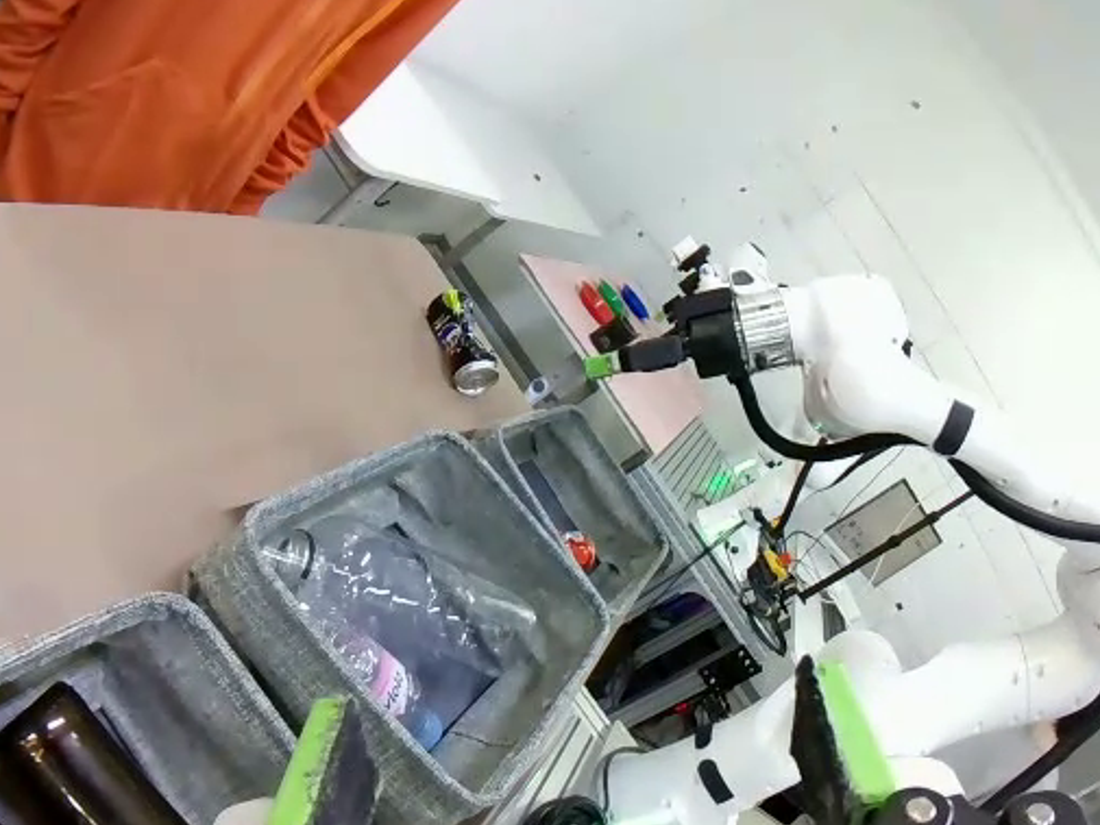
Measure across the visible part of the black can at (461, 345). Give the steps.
Real span ≈ 13.4 cm
Opposite edges: (438, 297), (484, 391)
Span in pixels = sqrt((484 - 438)^2 + (391 - 297)^2) = 105 px
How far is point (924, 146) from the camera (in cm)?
243.1
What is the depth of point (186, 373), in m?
0.561
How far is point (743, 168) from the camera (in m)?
2.780
